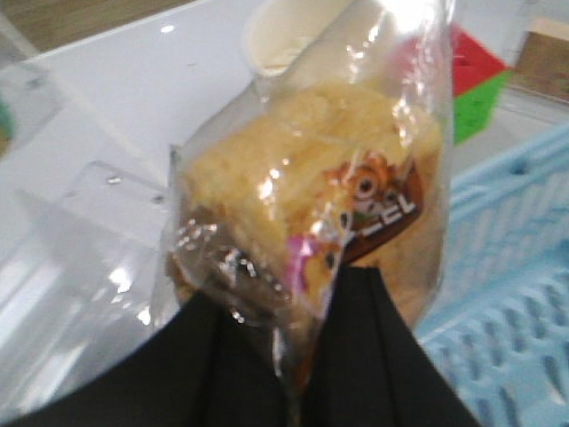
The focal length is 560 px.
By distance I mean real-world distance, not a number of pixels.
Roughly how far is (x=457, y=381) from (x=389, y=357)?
1.318 feet

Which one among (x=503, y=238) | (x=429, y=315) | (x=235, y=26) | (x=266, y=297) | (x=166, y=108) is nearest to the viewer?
(x=266, y=297)

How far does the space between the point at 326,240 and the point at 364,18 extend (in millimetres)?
56

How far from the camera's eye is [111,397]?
0.074 metres

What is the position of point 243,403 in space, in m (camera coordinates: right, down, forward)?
(-0.006, 0.026, 0.080)

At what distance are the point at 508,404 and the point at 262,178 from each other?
412 mm

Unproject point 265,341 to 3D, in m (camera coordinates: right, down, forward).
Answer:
(-0.003, 0.021, 0.095)

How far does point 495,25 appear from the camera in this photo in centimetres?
67.5

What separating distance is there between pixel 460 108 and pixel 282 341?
475 millimetres

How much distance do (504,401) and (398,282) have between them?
0.370 meters

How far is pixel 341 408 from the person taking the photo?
0.075 m

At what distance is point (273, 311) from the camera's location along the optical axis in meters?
0.094

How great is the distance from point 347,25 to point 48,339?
18.35 inches

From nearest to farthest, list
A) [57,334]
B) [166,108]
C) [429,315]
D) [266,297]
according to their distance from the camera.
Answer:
1. [266,297]
2. [429,315]
3. [57,334]
4. [166,108]

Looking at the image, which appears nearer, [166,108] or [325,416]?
[325,416]

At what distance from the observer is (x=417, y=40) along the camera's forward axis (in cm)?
12.1

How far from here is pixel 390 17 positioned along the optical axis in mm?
123

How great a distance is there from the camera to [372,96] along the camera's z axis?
0.117m

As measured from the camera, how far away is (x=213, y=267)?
10.1cm

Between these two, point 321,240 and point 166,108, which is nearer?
point 321,240

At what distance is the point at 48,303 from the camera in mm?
526

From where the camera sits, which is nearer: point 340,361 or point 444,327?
point 340,361

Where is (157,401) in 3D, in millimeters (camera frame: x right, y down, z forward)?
(-16, 24, 73)
